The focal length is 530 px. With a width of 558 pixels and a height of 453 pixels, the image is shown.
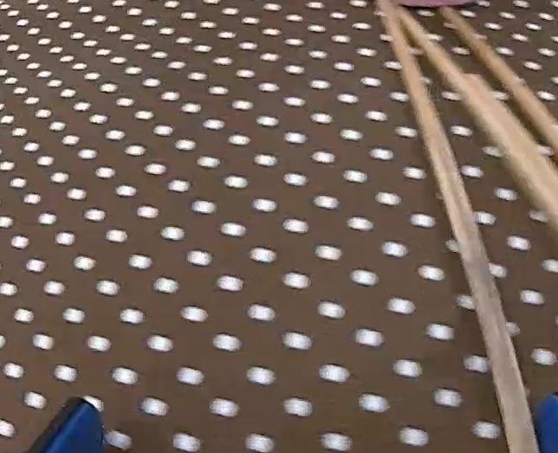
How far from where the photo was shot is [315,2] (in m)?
0.202

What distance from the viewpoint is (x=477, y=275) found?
127 millimetres

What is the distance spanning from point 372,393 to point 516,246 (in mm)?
57

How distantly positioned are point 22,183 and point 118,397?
0.285 feet

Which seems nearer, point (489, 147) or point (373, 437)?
point (373, 437)

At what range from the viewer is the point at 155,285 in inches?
5.47

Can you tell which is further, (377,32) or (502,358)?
(377,32)

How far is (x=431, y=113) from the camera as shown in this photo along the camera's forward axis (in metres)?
0.158

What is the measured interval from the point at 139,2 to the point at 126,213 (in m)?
0.117

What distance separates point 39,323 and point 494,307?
0.396 feet

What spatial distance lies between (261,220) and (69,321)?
0.060 metres

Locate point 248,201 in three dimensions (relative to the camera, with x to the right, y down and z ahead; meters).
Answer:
(-0.009, -0.007, 0.150)

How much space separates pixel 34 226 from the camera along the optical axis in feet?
0.509

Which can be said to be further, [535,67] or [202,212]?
[535,67]

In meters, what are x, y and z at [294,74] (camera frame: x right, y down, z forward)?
(0.005, -0.052, 0.178)

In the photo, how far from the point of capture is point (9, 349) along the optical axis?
0.133 meters

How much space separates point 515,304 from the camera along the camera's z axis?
0.406 ft

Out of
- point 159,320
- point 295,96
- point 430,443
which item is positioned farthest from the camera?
point 295,96

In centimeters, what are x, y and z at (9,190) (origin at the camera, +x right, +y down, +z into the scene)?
(-9.2, -1.3, 16.5)

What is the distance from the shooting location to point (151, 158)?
0.164 metres

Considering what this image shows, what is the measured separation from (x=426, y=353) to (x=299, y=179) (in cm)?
6.3

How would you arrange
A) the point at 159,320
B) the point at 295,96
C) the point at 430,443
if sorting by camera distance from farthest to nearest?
the point at 295,96
the point at 159,320
the point at 430,443

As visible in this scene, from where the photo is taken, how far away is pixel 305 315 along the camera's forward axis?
0.129 m
